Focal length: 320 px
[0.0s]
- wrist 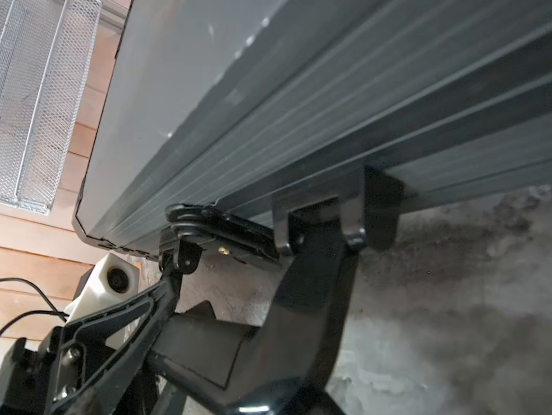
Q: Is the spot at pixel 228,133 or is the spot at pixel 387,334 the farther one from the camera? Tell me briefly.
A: The spot at pixel 387,334, it's more distant.
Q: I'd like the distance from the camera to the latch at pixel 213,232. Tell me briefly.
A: It's roughly 123 mm from the lens.
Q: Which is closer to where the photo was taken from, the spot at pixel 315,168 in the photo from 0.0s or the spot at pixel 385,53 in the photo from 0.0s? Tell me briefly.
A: It looks like the spot at pixel 385,53 in the photo from 0.0s is nearer.
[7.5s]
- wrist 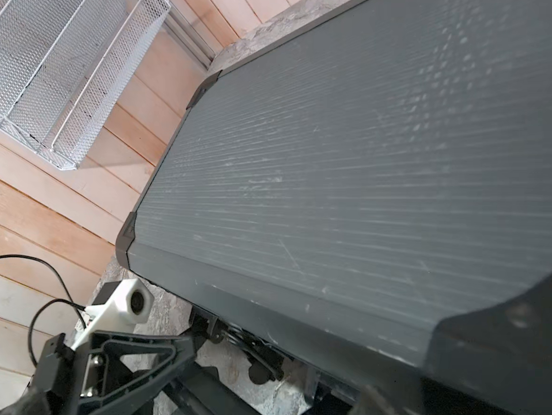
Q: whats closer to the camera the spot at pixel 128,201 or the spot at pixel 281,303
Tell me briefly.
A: Should be the spot at pixel 281,303.
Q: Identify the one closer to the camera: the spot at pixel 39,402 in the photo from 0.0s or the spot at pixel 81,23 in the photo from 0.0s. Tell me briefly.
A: Pretty sure it's the spot at pixel 39,402 in the photo from 0.0s.
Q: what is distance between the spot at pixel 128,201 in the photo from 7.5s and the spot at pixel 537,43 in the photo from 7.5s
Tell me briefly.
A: Roughly 636 mm.
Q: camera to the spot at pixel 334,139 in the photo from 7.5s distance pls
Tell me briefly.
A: 172 mm.
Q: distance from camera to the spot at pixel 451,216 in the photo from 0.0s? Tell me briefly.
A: Around 125 mm.
